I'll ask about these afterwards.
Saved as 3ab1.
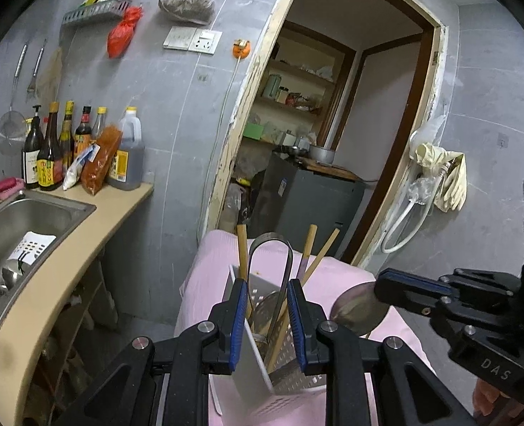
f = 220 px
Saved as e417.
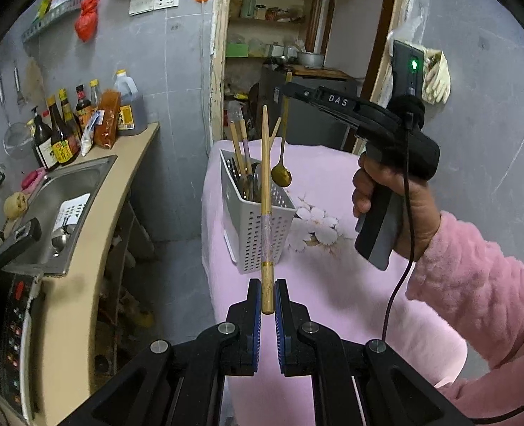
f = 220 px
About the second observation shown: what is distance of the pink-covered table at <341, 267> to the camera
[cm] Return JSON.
{"answer_cm": 37.1}
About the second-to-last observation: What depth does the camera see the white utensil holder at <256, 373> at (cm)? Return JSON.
{"answer_cm": 10.4}
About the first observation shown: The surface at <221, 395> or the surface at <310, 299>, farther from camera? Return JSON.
{"answer": "surface at <310, 299>"}
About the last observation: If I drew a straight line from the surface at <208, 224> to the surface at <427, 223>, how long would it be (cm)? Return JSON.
{"answer_cm": 37.6}
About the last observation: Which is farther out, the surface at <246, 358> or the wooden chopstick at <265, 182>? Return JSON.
{"answer": "wooden chopstick at <265, 182>"}
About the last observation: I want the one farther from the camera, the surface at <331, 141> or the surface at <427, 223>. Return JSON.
{"answer": "surface at <331, 141>"}
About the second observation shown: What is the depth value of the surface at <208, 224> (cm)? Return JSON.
{"answer_cm": 43.0}
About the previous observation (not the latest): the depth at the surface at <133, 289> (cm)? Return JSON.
{"answer_cm": 83.7}
